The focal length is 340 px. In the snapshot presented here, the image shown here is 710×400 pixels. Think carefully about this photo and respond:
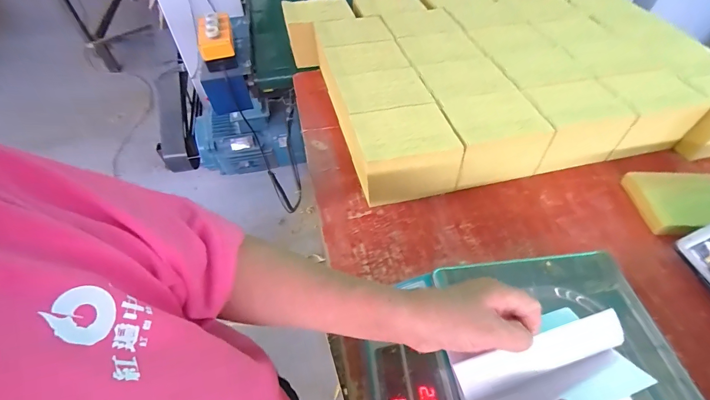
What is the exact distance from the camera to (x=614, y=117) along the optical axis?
23.14 inches

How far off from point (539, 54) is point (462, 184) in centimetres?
33.9

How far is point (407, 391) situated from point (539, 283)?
0.20 meters

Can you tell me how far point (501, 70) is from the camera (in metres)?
0.66

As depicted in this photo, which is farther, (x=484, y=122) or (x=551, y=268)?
(x=484, y=122)

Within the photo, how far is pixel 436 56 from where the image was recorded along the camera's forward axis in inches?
26.60

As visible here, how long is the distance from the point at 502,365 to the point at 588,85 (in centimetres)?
58.7

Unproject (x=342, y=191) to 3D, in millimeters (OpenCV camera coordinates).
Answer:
(-24, -16, 622)

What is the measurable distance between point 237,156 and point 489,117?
1091 mm

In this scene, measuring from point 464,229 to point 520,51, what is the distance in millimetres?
414

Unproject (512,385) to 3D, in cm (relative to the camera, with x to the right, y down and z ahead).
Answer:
(14.3, 16.7, 30.6)

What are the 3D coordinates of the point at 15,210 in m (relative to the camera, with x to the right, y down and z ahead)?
(-0.166, 0.005, 0.166)

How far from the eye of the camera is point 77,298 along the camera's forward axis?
0.557ft

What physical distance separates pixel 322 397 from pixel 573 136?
41.90 inches

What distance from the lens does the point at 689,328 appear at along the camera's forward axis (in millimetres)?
471

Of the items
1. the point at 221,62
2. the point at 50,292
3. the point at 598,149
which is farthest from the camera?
the point at 221,62

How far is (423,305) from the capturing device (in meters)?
0.28

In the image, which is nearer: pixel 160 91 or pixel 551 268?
pixel 551 268

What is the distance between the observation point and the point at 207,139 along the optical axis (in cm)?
139.1

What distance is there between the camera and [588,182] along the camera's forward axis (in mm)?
631

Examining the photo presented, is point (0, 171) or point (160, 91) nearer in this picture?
point (0, 171)

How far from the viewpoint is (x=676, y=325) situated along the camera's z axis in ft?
1.55

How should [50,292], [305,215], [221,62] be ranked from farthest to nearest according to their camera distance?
[305,215], [221,62], [50,292]
